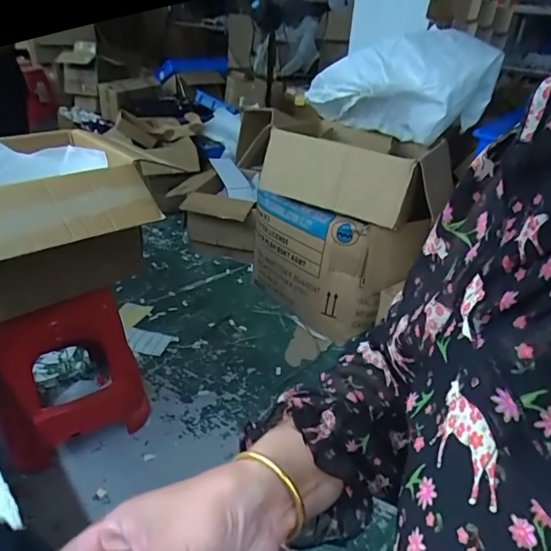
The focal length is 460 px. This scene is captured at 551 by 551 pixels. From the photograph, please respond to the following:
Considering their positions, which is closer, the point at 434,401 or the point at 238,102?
the point at 434,401

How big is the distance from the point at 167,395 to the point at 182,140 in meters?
1.555

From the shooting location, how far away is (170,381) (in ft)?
5.174

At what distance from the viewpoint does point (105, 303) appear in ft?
4.040

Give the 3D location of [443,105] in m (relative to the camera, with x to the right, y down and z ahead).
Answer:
(0.562, -0.571, 1.541)

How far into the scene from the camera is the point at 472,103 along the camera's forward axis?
1627 mm

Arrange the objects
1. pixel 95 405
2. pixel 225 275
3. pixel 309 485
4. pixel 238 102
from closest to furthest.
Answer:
pixel 309 485 → pixel 95 405 → pixel 225 275 → pixel 238 102

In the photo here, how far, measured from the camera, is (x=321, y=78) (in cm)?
168.7

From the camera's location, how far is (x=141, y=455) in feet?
4.313

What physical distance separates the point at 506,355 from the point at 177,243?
2345 mm

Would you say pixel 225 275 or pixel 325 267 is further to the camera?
pixel 225 275

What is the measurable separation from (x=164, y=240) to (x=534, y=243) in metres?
2.413

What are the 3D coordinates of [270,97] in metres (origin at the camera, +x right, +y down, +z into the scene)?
(-0.030, -1.049, 2.714)

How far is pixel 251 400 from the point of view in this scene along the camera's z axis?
1.512m

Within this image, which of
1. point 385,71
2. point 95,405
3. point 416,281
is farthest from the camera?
point 385,71

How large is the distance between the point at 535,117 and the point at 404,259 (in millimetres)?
1358

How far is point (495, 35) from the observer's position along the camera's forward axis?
189.1 centimetres

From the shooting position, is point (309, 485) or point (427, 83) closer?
point (309, 485)

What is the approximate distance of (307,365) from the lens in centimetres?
165.3

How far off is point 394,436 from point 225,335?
1.468 meters

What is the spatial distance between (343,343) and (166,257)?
3.512 ft

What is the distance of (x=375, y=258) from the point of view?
1569mm

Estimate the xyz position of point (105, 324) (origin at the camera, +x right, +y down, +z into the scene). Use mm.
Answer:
(-471, 135, 1270)
